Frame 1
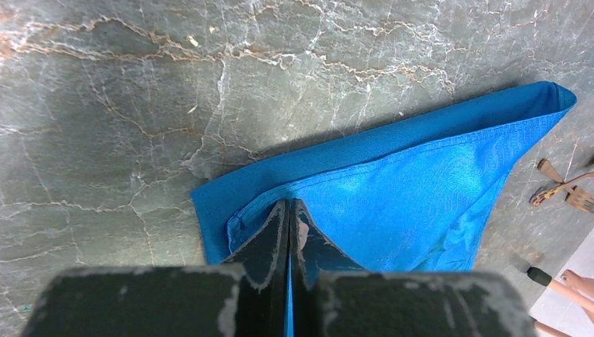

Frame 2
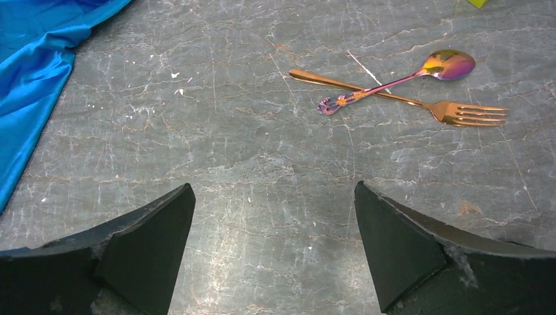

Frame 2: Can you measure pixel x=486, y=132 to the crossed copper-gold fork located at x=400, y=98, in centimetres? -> 8.7 centimetres
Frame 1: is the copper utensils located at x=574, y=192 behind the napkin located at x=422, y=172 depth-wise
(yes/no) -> yes
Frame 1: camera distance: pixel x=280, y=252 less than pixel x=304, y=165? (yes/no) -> yes
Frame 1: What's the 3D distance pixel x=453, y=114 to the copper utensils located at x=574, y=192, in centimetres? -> 34.3 centimetres
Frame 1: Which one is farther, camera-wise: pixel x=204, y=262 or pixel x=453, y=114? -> pixel x=453, y=114
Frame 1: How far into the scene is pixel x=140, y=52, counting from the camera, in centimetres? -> 9.4 centimetres
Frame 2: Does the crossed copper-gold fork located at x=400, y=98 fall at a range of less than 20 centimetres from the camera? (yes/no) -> no
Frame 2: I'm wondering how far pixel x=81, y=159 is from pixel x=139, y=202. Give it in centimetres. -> 10.3 centimetres
